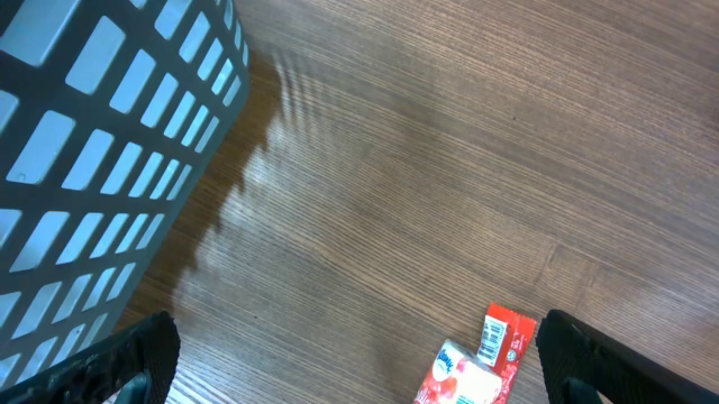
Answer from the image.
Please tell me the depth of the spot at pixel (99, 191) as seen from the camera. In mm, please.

About 161 mm from the camera.

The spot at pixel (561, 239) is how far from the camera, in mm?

282 mm from the camera.

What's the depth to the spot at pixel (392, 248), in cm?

Around 28.3 cm.

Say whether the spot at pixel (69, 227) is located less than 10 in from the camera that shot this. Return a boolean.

True

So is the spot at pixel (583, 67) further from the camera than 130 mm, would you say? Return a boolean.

True

